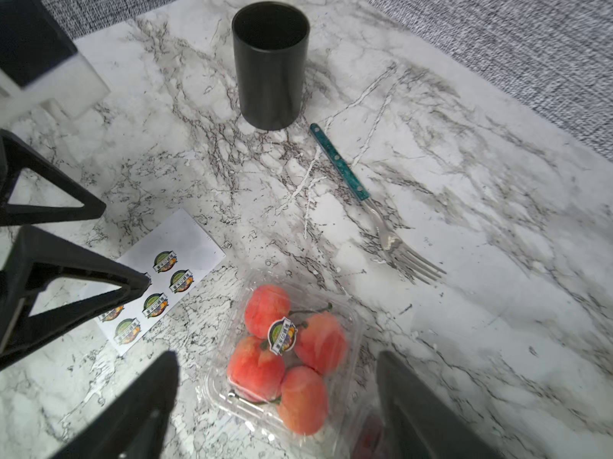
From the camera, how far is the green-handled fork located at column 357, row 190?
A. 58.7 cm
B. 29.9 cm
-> B. 29.9 cm
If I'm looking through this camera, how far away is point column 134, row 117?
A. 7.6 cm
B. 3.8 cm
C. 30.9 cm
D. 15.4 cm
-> C. 30.9 cm
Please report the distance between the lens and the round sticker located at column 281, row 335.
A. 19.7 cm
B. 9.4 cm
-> A. 19.7 cm
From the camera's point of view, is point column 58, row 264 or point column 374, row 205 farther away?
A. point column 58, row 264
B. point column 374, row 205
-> B. point column 374, row 205
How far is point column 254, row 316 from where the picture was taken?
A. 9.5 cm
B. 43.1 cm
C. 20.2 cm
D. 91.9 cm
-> C. 20.2 cm
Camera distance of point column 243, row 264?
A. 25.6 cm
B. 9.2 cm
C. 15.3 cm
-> A. 25.6 cm
